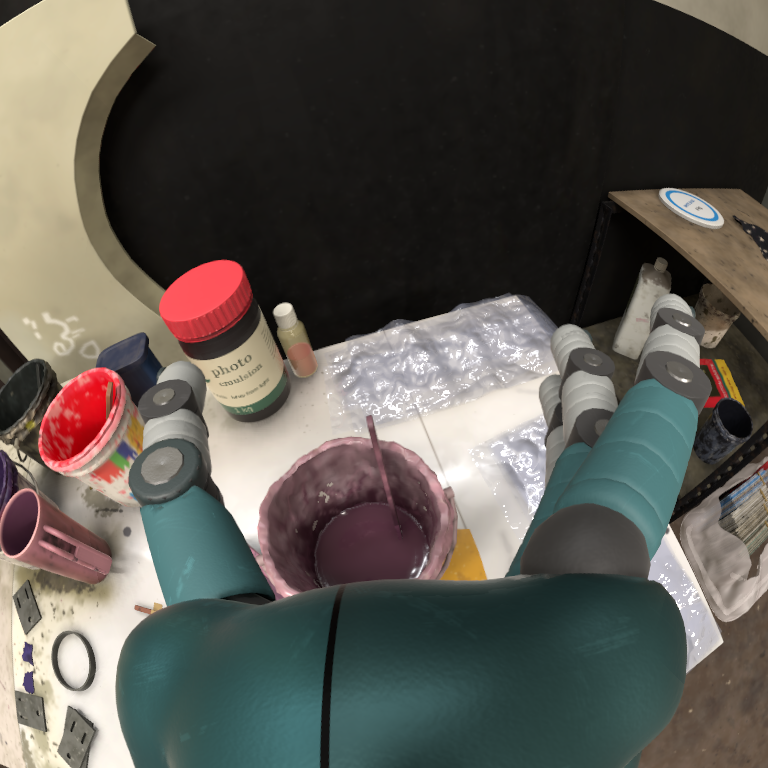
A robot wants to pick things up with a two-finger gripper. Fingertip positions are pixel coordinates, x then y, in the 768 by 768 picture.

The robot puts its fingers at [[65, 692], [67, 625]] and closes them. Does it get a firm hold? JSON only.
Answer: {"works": true}

